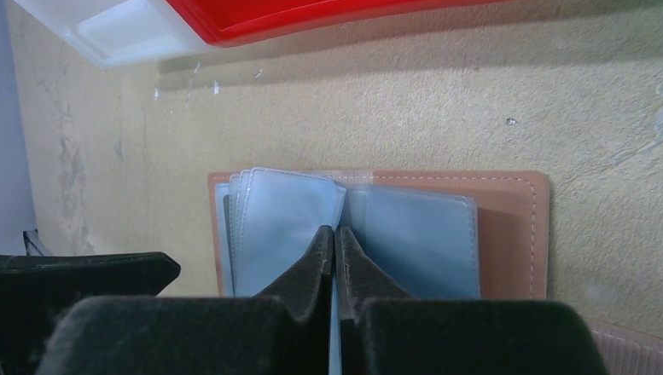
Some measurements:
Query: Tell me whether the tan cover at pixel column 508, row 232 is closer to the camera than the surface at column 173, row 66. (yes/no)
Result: yes
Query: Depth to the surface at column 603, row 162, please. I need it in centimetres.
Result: 9.3 cm
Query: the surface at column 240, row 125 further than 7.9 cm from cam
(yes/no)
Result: yes
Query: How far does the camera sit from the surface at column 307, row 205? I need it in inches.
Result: 6.0 in
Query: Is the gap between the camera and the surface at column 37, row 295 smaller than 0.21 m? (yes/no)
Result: yes
